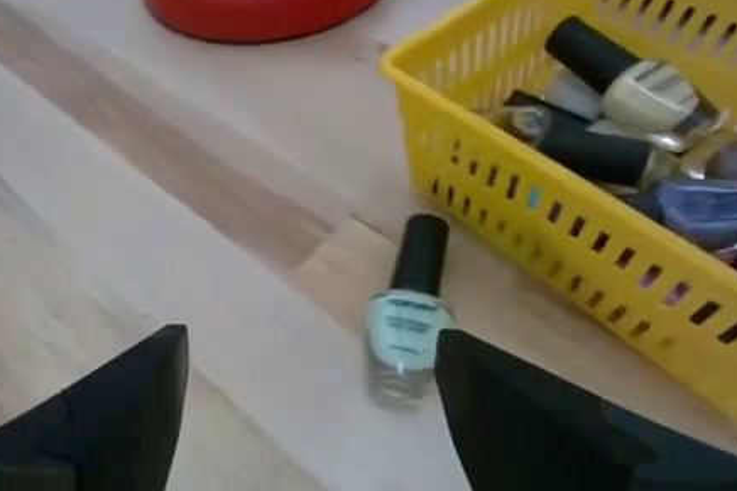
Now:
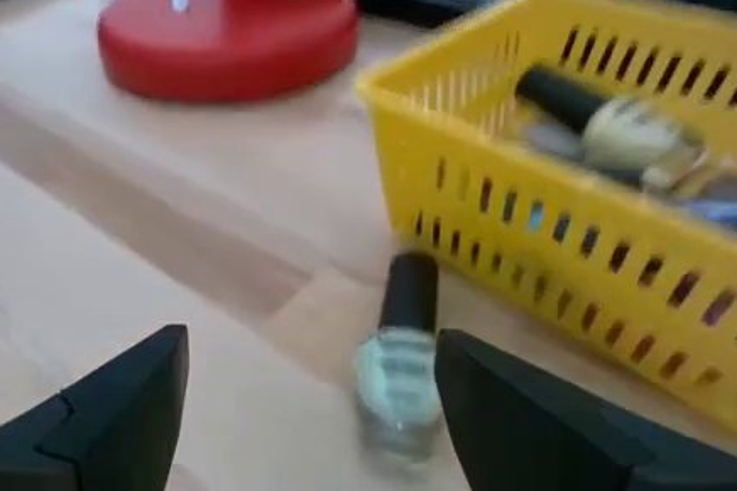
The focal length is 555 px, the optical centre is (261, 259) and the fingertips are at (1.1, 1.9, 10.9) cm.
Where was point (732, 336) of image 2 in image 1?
[687, 316]
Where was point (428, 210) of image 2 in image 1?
[443, 177]
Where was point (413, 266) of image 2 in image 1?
[425, 231]
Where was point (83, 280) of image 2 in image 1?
[135, 226]
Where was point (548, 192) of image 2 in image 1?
[545, 183]
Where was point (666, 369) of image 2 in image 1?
[635, 332]
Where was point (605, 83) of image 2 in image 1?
[637, 39]
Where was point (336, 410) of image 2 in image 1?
[349, 350]
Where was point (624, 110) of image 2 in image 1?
[646, 78]
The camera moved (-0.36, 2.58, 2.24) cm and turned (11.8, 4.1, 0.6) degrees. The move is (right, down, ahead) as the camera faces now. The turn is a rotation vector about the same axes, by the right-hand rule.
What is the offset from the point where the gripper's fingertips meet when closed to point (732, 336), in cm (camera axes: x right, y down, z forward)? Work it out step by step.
Same point in image 1: (687, 316)
Lens distortion: small
Corrected for the turn = (687, 316) rotated by (-11.8, -4.1, -0.6) degrees = (644, 425)
Shift in y = 425 - 336 = 89 px
Pixels from centre = 425 - 259 = 166 px
Depth = (focal length * move down - pixels from centre * move ahead) / shift = (555 * 2.58 - 166 * 2.24) / 89 = (1431.9 - 371.84) / 89 = 1060.06 / 89 = 11.9 cm
Right of the camera = (x - centre x) * depth / focal length = (732 - 261) * 11.9 / 555 = 10.1 cm
Down from the camera = (y - centre y) * depth / focal length = (336 - 259) * 11.9 / 555 = 1.7 cm
From the fingertips = (right, down, depth) - fingertips = (10.1, 1.7, 11.9) - (1.1, 1.9, 10.9) = (9.0, -0.2, 1.0) cm
Would closing now pinch that exact spot? no
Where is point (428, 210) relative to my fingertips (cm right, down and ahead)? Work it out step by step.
Same point in image 1: (443, 177)
Lens distortion: small
Corrected for the turn = (443, 177) rotated by (-11.8, -4.1, -0.6) degrees = (398, 291)
Shift in y = 291 - 210 = 81 px
Pixels from centre = 291 - 259 = 32 px
Depth = (focal length * move down - pixels from centre * move ahead) / shift = (555 * 2.58 - 32 * 2.24) / 81 = (1431.9 - 71.68) / 81 = 1360.22 / 81 = 16.8 cm
Right of the camera = (x - centre x) * depth / focal length = (428 - 261) * 16.8 / 555 = 5.1 cm
Down from the camera = (y - centre y) * depth / focal length = (210 - 259) * 16.8 / 555 = -1.5 cm
From the fingertips = (right, down, depth) - fingertips = (5.1, -1.5, 16.8) - (1.1, 1.9, 10.9) = (4.0, -3.4, 5.9) cm
Would closing now pinch that exact spot? no
